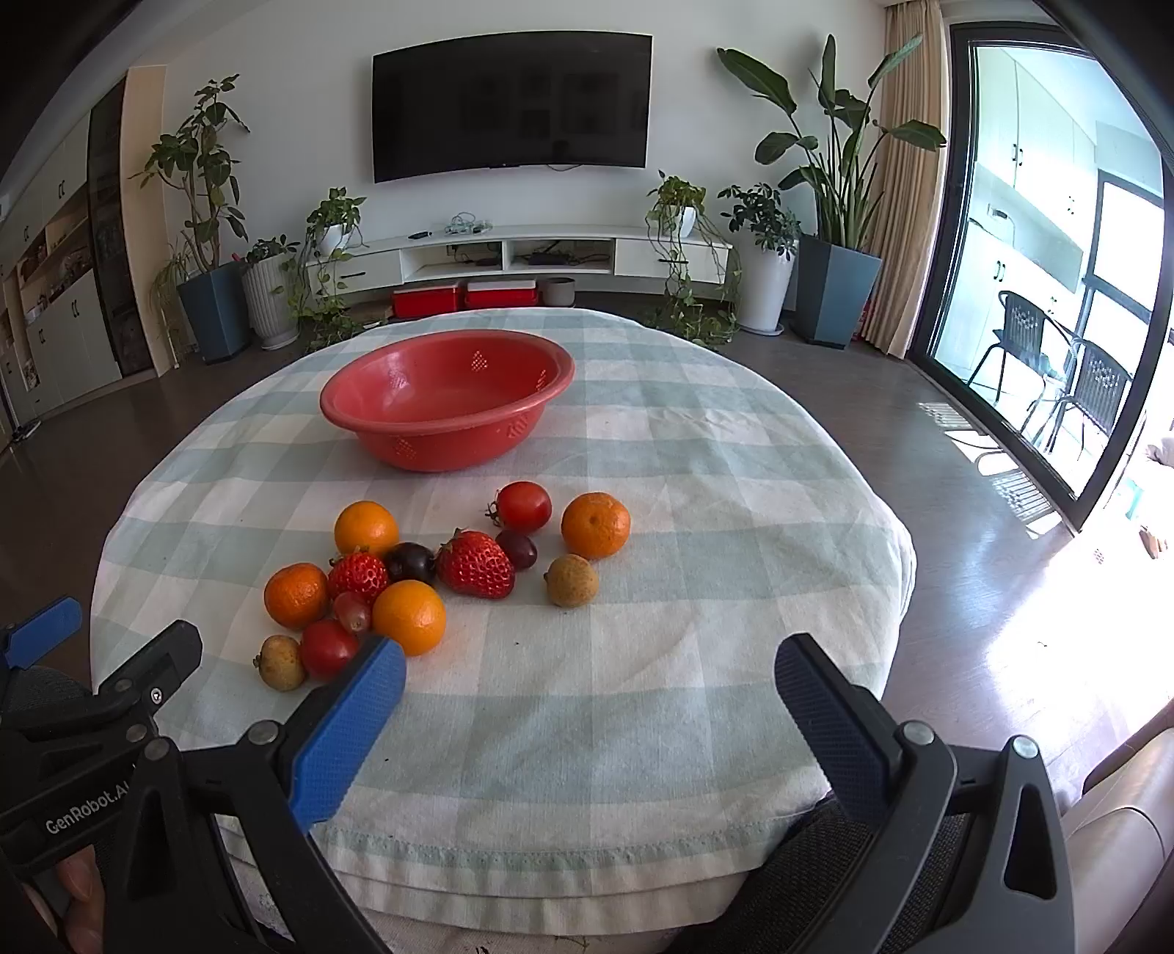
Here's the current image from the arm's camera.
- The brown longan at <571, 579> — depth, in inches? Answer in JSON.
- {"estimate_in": 8.6}
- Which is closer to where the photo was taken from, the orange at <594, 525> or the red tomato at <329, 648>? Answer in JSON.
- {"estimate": "red tomato"}
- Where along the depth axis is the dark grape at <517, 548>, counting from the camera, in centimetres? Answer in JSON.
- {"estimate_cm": 24.1}
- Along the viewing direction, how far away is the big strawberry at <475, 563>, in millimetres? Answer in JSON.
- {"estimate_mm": 219}
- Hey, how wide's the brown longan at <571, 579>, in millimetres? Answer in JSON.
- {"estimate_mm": 26}
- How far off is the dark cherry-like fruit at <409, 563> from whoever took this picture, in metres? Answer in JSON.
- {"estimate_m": 0.219}
